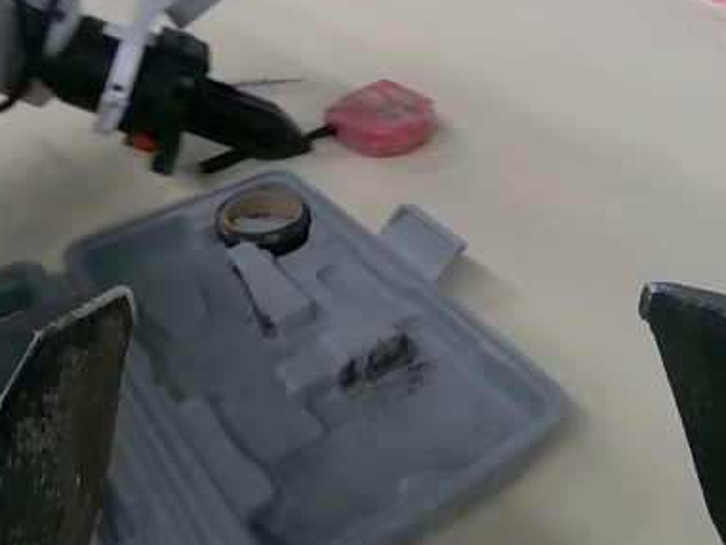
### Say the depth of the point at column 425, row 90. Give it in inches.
Approximately 18.3 in

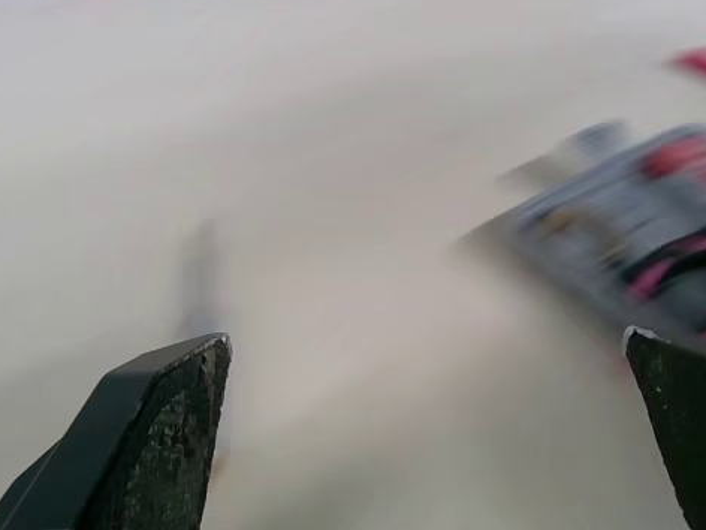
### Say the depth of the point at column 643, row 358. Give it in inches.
Approximately 3.8 in

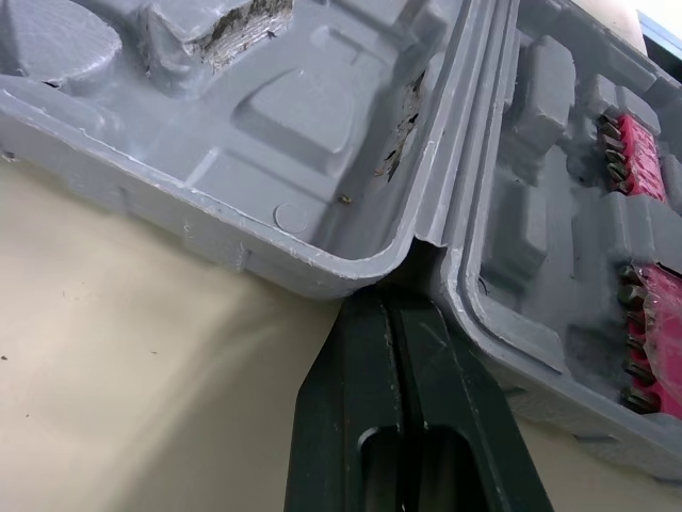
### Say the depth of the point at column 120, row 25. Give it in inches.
Approximately 3.8 in

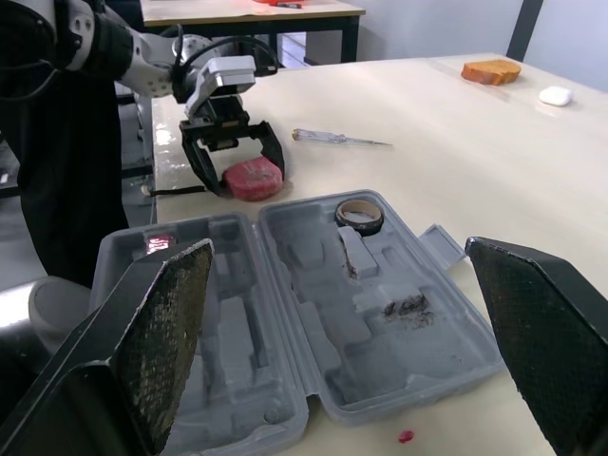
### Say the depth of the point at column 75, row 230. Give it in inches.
Approximately 32.6 in

